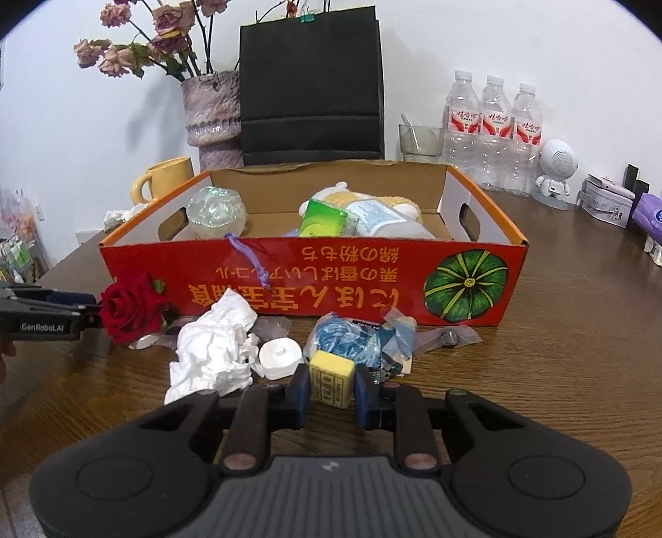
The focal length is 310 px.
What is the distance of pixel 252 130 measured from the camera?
489mm

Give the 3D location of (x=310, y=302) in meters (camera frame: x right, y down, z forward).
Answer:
(-0.015, 0.003, 0.213)

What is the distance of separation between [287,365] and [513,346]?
160 millimetres

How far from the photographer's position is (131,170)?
0.725 metres

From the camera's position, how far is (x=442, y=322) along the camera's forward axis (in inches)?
8.39

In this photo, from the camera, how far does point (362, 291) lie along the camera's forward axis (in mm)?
202

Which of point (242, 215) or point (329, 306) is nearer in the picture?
point (329, 306)

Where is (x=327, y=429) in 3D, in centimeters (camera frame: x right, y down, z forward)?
(-0.3, 7.1, 15.6)

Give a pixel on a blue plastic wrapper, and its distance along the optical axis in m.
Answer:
(355,335), 0.183 m

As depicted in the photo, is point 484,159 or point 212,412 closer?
point 212,412

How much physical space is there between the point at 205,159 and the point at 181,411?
611 millimetres

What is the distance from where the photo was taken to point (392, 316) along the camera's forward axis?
0.197 meters

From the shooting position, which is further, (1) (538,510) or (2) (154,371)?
(2) (154,371)

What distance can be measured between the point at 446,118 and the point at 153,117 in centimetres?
72.1

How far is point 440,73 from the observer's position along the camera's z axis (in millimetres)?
442

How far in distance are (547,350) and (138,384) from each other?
0.298 metres

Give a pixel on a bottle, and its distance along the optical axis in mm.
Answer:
(384, 218), 208 mm

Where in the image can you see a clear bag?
(447, 335)

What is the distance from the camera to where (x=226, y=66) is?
508mm

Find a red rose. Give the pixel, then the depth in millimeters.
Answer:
(130, 307), 187 millimeters

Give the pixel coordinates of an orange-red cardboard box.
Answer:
(476, 198)

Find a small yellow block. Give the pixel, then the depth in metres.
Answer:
(332, 378), 0.130 metres

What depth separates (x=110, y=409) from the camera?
6.25 inches
